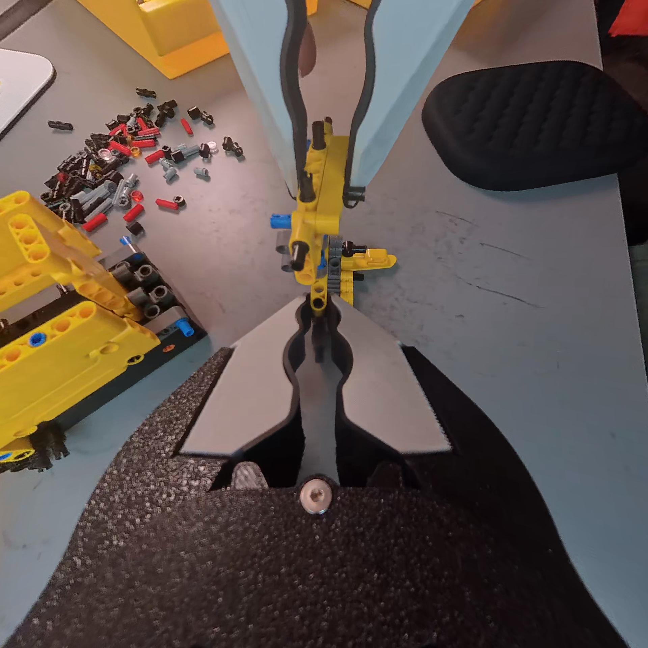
the big yellow brick model @ (x=63, y=315) camera depth: 9 cm
the surface at (x=620, y=255) camera depth: 20 cm
the surface at (x=437, y=576) camera depth: 4 cm
the surface at (x=642, y=425) camera depth: 16 cm
the surface at (x=462, y=92) camera depth: 23 cm
